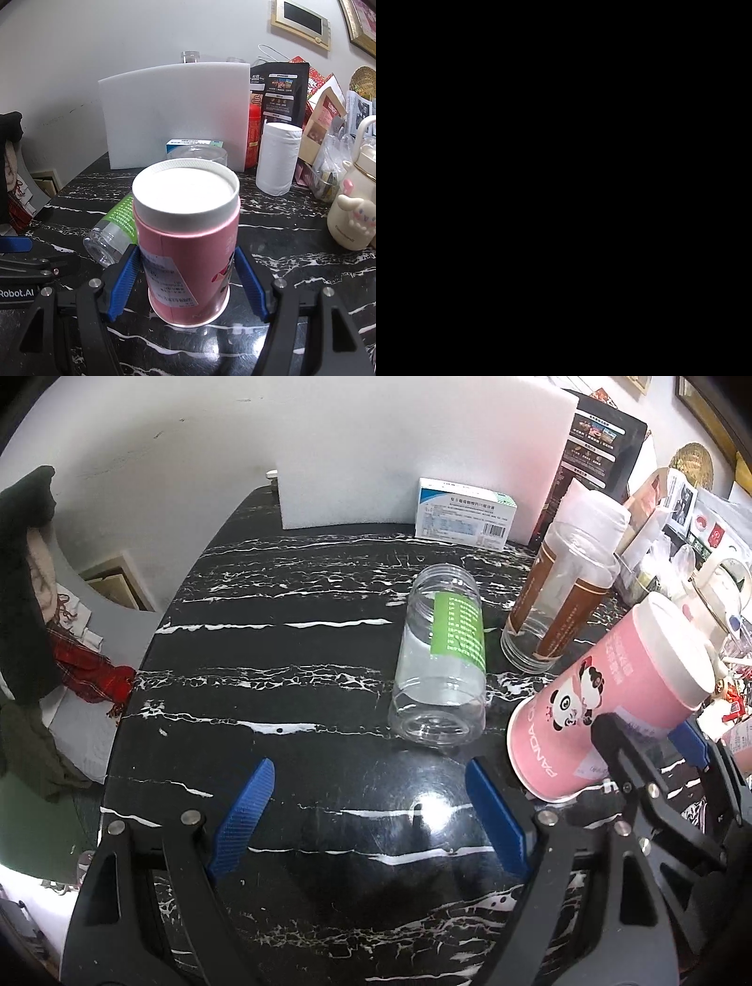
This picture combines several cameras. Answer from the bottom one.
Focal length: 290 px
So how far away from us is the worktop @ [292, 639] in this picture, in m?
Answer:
The depth is 0.239 m.
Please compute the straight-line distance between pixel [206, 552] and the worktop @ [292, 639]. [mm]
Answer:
approx 225 mm
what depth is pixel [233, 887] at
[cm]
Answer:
13.1 cm or so.
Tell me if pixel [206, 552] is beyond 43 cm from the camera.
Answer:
Nope.
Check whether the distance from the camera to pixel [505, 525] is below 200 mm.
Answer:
Nope.
